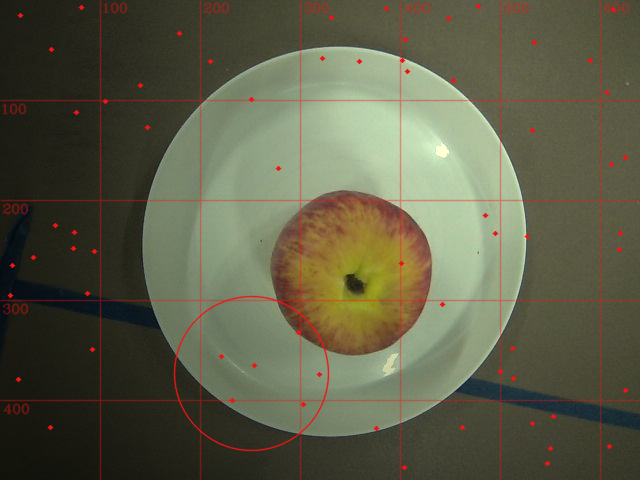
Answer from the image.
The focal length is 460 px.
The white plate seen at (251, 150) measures 7.3 in across.
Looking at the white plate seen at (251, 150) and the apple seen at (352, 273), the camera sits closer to the apple.
